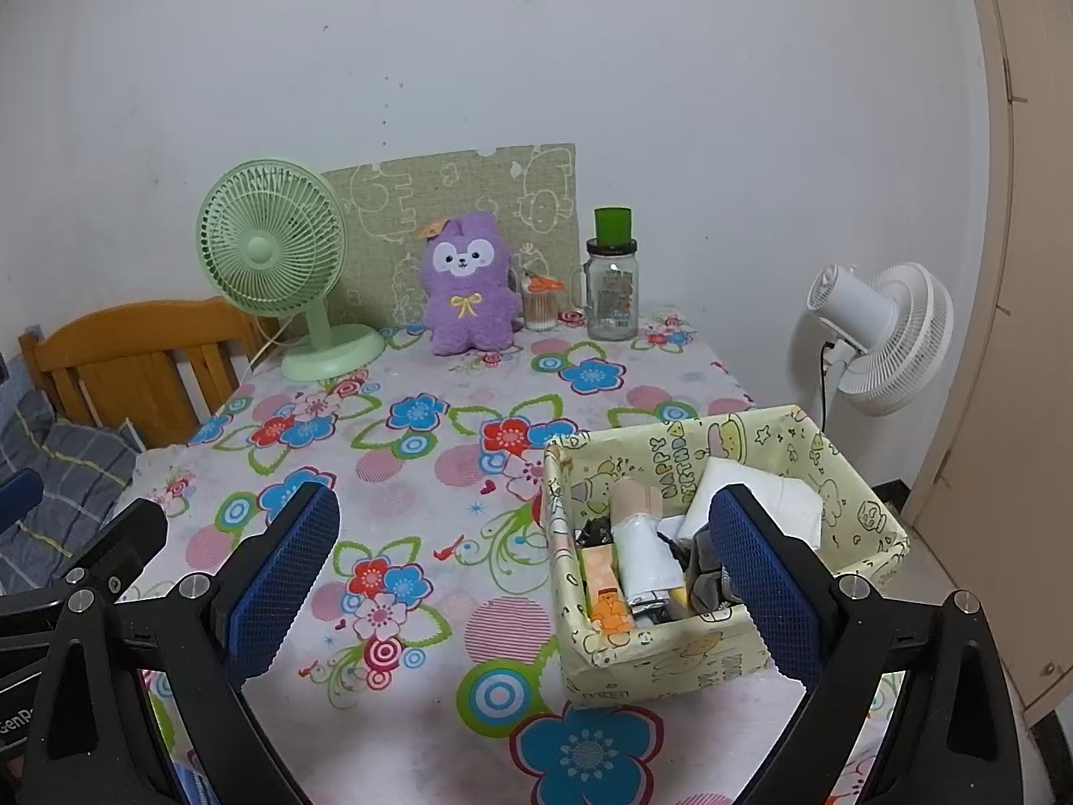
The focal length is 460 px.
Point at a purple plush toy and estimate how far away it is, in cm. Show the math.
Position in the image: (474, 309)
Edge pixels: (423, 287), (508, 278)
Size in the image = √((508 − 423)² + (287 − 278)²) = 85 px
Physical size ≈ 12.6 cm
Distance = focal length × physical size / size in the image = 460 × 12.6 / 85 = 68.2 cm
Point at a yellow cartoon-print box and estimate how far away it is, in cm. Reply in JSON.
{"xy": [699, 651], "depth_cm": 17.4}
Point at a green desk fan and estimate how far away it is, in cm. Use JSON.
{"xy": [269, 224], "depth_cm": 49.1}
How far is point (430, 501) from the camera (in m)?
0.39
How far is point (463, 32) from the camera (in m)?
0.59
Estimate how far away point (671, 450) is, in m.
0.30
